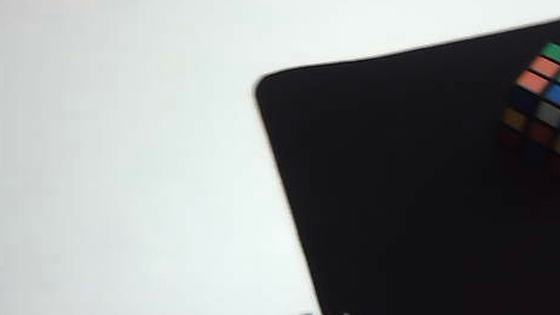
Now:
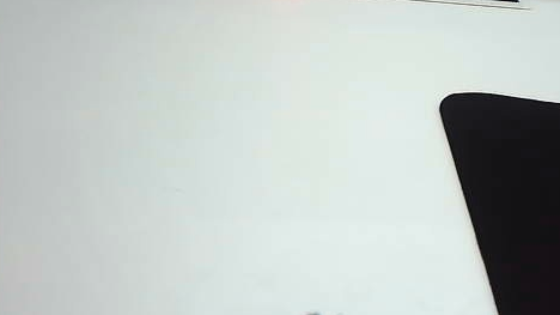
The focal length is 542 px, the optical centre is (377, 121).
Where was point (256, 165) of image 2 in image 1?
[74, 215]
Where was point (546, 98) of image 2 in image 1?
[354, 50]
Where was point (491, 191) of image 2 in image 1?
[306, 175]
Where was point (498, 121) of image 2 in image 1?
[310, 92]
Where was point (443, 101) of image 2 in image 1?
[258, 85]
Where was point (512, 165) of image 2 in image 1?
[325, 140]
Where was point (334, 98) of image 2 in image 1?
[144, 109]
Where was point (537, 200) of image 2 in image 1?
[348, 172]
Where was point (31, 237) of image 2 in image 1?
out of view
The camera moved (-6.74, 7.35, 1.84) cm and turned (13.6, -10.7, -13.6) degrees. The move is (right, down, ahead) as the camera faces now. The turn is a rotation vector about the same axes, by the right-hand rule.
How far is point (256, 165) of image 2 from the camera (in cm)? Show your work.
Same point in image 1: (74, 215)
Lens distortion: small
With the camera's turn undone = (74, 215) rotated by (-13.6, 10.7, 13.6) degrees = (155, 278)
Disparity in y = 278 - 165 = 113 px
Pixels from centre = 278 - 121 = 157 px
Depth = (focal length × move down - pixels from centre × move ahead) / disparity = (542 × 7.35 - 157 × 1.84) / 113 = (3983.7 - 288.88) / 113 = 3694.82 / 113 = 32.7 cm
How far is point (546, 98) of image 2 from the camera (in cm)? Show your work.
Same point in image 1: (354, 50)
Lens distortion: small
With the camera's turn undone = (354, 50) rotated by (-13.6, 10.7, 13.6) degrees = (457, 187)
Disparity in x = 457 - 546 = -89 px
Pixels from centre = 457 - 377 = 80 px
Depth = (focal length × move right - pixels from centre × move ahead) / disparity = (542 × (-6.74) - 80 × 1.84) / (-89) = (-3653.08 - 147.2) / (-89) = -3800.28 / (-89) = 42.7 cm
